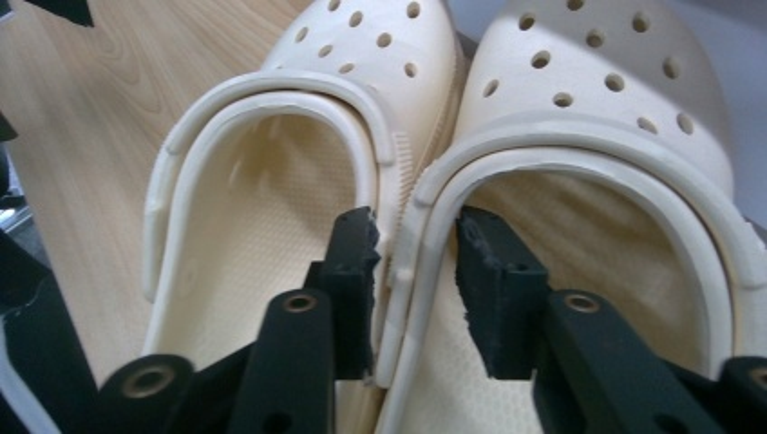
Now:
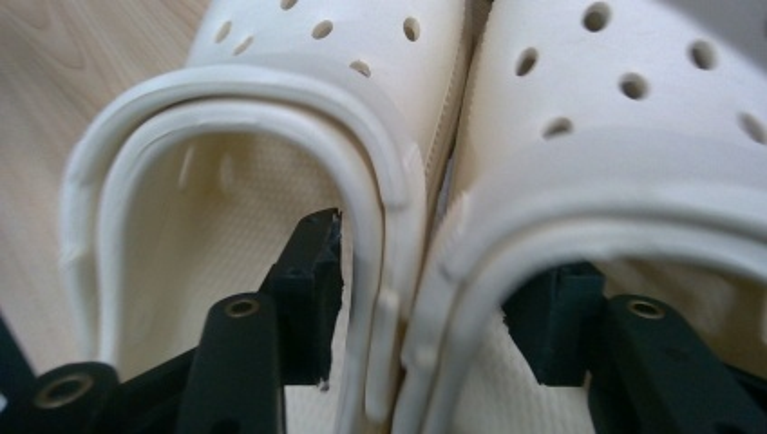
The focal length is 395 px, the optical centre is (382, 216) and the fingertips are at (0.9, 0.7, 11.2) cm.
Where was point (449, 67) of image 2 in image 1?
[440, 100]
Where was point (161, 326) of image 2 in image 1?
[201, 293]
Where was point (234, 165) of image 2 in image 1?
[270, 178]
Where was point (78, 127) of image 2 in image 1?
[150, 152]
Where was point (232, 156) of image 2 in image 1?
[270, 172]
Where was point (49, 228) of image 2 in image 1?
[114, 230]
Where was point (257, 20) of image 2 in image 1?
[302, 62]
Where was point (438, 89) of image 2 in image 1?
[431, 112]
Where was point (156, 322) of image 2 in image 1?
[198, 287]
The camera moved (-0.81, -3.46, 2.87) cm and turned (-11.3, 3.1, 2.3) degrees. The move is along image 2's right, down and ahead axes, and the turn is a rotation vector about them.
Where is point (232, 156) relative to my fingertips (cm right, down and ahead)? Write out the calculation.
Match in image 1: (270, 172)
Lens distortion: small
Without the rotation = (270, 172) rotated by (11.3, -3.1, -2.3) degrees = (238, 94)
Parallax in y = 94 - 156 = -62 px
Pixels from centre = 94 - 216 = -122 px
Depth = (focal length * move down - pixels from centre * move ahead) / parallax = (395 * (-3.46) - (-122) * 2.87) / (-62) = (-1366.7 - (-350.14)) / (-62) = -1016.56 / (-62) = 16.4 cm
Right of the camera = (x - centre x) * depth / focal length = (232 - 382) * 16.4 / 395 = -6.2 cm
Down from the camera = (y - centre y) * depth / focal length = (156 - 216) * 16.4 / 395 = -2.5 cm
Offset = (right, down, depth) - fingertips = (-6.2, -2.5, 16.4) - (0.9, 0.7, 11.2) = (-7.1, -3.2, 5.2) cm
Between the fingers? no
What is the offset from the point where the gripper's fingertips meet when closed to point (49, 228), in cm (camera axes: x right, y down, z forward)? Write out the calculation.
Match in image 1: (114, 230)
Lens distortion: small
Without the rotation = (114, 230) rotated by (11.3, -3.1, -2.3) degrees = (78, 162)
Parallax in y = 162 - 228 = -66 px
Pixels from centre = 162 - 216 = -54 px
Depth = (focal length * move down - pixels from centre * move ahead) / parallax = (395 * (-3.46) - (-54) * 2.87) / (-66) = (-1366.7 - (-154.98)) / (-66) = -1211.72 / (-66) = 18.4 cm
Right of the camera ~ -15.7 cm
Down from the camera ~ 0.6 cm
Offset = (right, down, depth) - fingertips = (-15.7, 0.6, 18.4) - (0.9, 0.7, 11.2) = (-16.6, -0.1, 7.2) cm
Between the fingers? no
